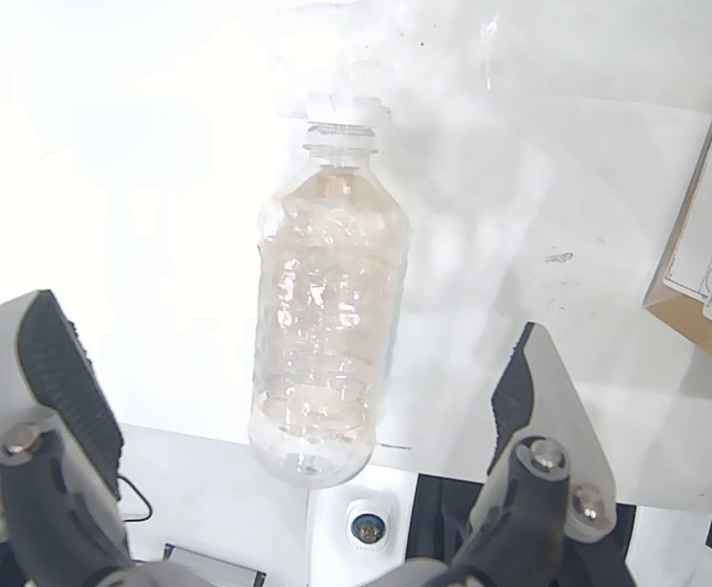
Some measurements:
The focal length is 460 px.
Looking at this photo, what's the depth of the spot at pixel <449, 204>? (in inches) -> 9.2 in
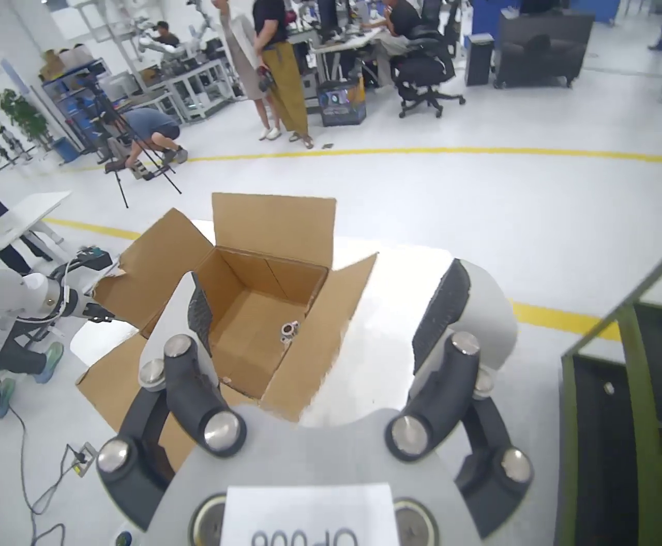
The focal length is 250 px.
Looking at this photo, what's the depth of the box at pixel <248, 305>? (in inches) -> 25.3 in
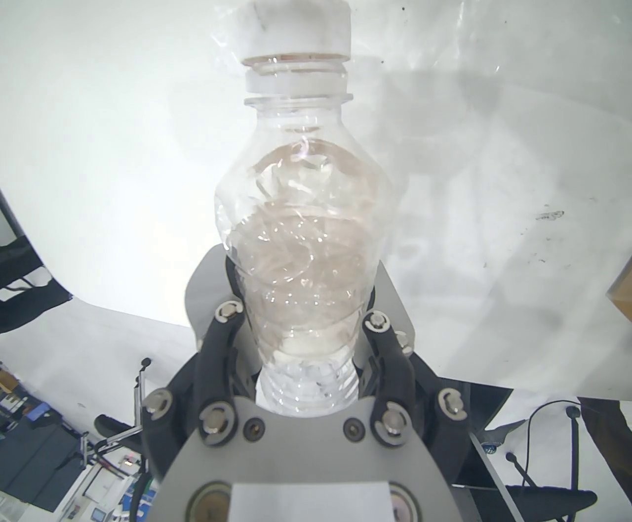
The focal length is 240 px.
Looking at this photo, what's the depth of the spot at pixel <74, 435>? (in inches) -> 115.3 in
